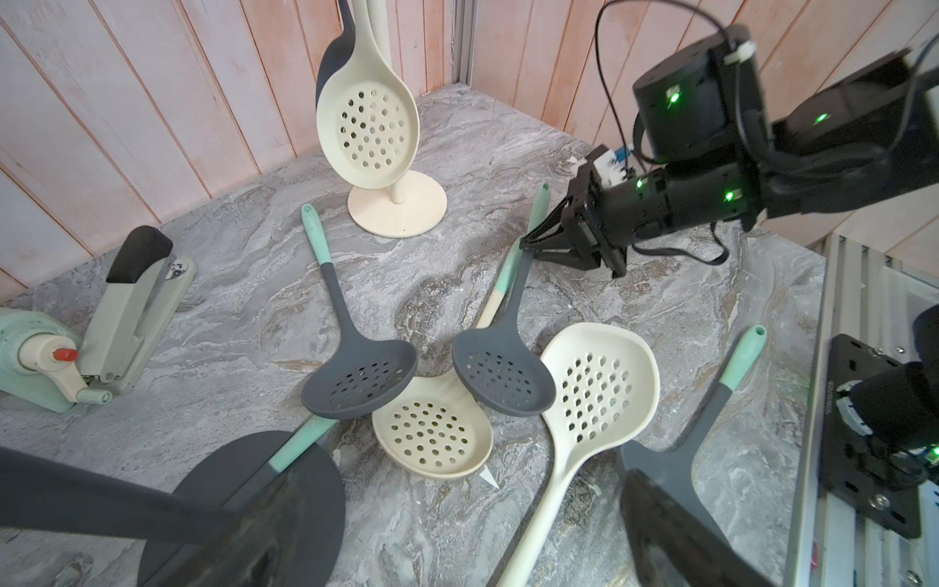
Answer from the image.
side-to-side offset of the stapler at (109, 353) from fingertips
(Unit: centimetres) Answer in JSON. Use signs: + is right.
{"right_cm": -30.3}
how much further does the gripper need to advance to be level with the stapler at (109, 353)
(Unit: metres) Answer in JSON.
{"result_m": 0.171}
